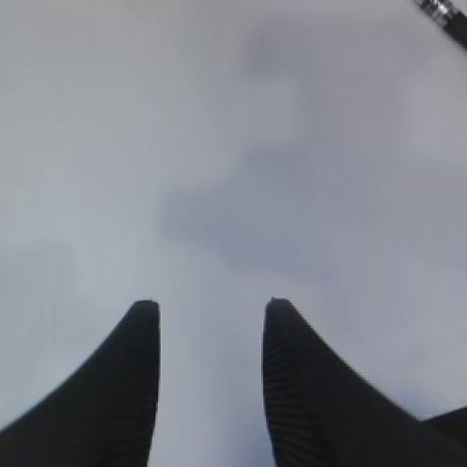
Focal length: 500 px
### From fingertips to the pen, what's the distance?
254 mm

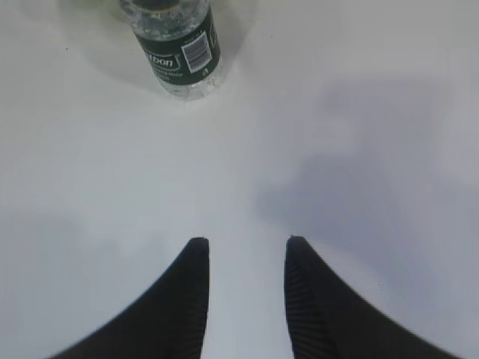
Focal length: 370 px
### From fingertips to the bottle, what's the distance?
179 mm

